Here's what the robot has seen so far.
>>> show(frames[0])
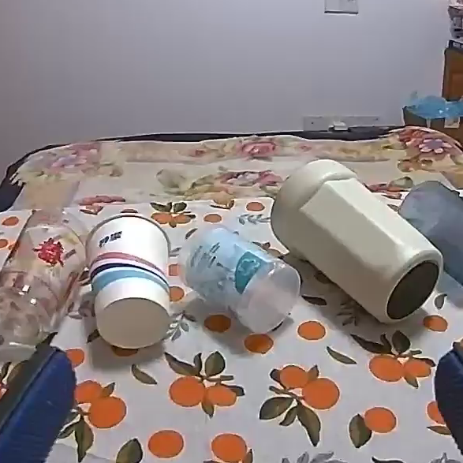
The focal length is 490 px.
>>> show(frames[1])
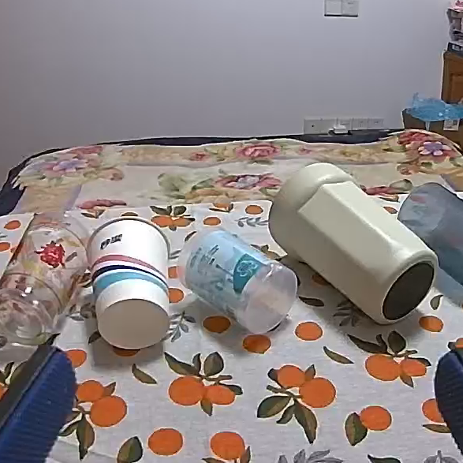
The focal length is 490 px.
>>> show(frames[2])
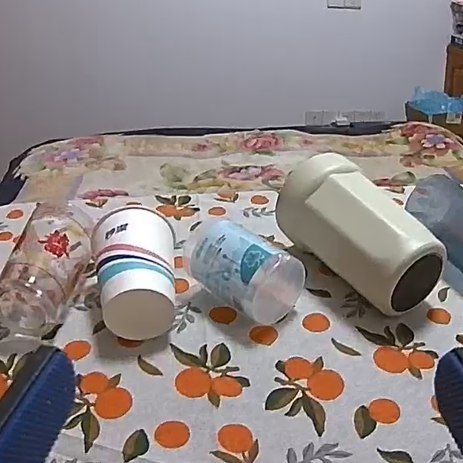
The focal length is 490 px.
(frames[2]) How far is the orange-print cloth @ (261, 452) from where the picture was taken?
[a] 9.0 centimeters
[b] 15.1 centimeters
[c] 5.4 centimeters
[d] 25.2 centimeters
d
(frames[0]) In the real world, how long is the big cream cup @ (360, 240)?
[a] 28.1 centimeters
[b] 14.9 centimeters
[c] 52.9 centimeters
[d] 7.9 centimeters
b
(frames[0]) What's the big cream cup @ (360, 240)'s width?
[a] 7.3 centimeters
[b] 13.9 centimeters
a
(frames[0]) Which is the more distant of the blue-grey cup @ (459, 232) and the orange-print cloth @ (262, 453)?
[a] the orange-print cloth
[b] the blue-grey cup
b
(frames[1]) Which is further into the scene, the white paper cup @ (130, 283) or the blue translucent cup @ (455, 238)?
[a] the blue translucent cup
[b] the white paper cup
a
